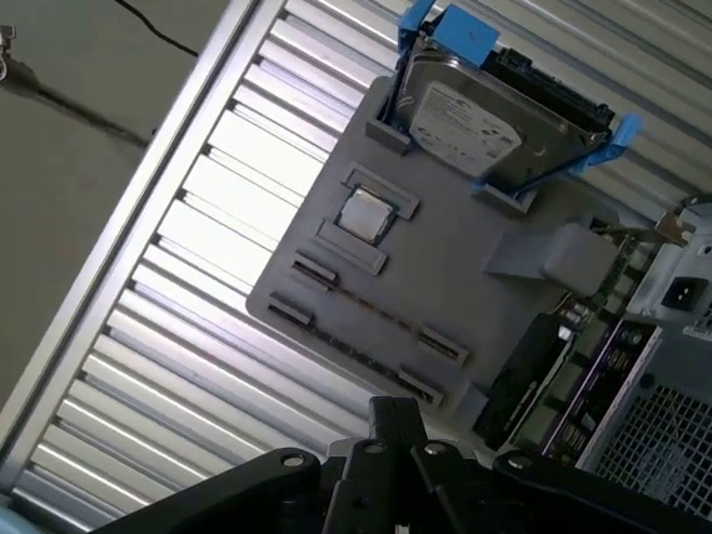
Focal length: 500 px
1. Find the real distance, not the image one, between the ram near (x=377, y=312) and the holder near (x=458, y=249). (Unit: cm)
7.7 centimeters
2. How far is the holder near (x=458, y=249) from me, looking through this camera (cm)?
37.0 centimeters
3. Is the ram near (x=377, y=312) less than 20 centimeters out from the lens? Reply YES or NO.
NO
